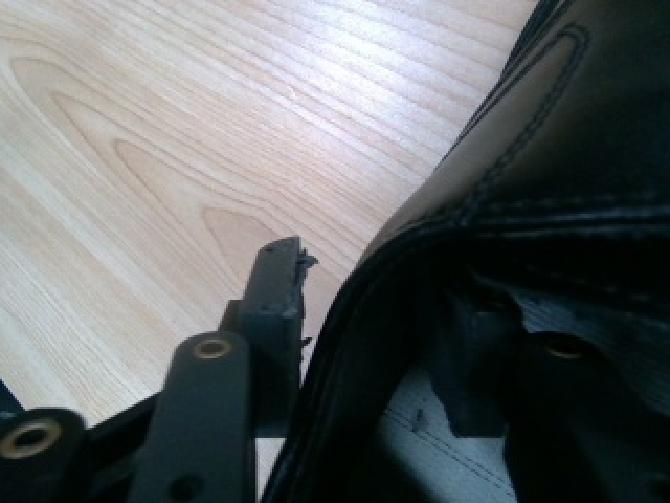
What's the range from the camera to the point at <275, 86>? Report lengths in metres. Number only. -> 0.174
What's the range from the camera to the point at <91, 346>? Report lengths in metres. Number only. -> 0.194
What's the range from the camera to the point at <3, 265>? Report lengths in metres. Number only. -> 0.217
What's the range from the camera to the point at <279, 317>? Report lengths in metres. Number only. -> 0.078
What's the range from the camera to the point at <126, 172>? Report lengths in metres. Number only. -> 0.195
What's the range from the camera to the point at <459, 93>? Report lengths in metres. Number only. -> 0.151
